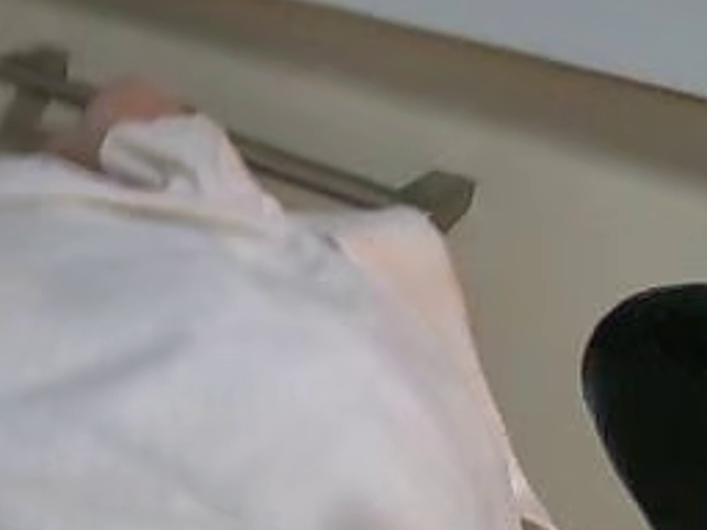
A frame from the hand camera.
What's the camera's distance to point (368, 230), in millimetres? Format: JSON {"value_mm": 329}
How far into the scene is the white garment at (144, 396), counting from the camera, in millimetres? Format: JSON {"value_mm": 218}
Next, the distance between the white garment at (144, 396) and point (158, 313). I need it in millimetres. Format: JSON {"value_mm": 25}
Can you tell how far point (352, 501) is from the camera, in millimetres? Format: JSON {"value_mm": 212}
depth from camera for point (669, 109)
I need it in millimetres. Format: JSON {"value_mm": 323}
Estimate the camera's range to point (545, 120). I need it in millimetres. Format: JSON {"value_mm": 346}
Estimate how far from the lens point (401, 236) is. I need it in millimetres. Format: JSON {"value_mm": 330}
